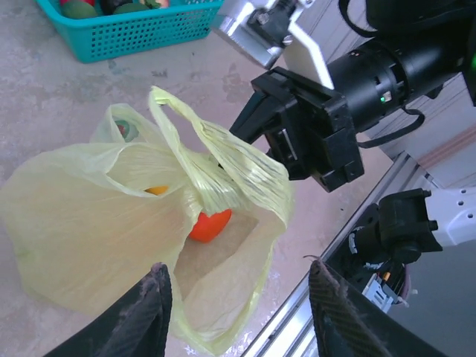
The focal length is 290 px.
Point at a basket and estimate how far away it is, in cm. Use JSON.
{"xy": [103, 37], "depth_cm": 45.5}
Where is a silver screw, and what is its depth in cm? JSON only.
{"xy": [288, 40], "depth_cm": 16.4}
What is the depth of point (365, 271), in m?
0.47
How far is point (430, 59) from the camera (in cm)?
19.3
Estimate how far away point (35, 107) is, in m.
0.43
